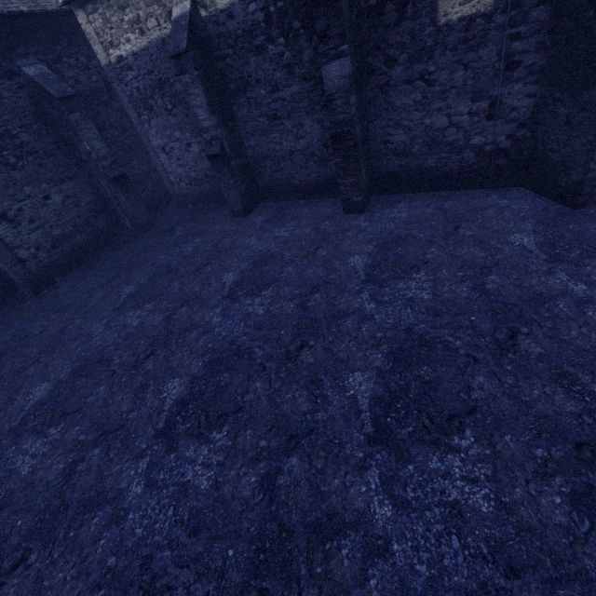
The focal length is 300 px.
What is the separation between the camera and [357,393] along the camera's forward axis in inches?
174

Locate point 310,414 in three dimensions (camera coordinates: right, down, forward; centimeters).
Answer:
(18, 171, 436)

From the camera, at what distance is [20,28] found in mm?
9141

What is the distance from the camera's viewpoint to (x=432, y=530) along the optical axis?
306cm

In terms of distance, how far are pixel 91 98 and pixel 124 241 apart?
206 inches

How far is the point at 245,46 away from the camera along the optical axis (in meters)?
8.14

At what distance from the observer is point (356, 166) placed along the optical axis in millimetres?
7820

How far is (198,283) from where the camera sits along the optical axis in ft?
26.3

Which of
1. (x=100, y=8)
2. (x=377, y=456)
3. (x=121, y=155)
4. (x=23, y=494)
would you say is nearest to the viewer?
(x=377, y=456)

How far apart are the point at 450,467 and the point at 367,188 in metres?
7.47

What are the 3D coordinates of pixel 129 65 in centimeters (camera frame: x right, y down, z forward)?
(-561, -776, 995)

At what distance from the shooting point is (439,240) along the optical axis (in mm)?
6785

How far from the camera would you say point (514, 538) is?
9.41ft

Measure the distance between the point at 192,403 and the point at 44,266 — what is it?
30.0 ft

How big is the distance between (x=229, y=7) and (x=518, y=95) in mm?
7377

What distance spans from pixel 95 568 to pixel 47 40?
14.4 metres

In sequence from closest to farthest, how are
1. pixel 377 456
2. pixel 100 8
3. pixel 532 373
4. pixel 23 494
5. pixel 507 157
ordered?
1. pixel 377 456
2. pixel 532 373
3. pixel 23 494
4. pixel 507 157
5. pixel 100 8

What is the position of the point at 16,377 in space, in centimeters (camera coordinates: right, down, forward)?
(-650, 184, 688)

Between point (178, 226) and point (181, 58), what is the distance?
5.44 meters

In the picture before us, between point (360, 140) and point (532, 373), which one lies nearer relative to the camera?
point (532, 373)

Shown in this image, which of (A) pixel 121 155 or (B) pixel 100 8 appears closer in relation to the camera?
(B) pixel 100 8

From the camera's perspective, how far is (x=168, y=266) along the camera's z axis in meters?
9.28

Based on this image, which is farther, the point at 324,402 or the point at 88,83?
the point at 88,83
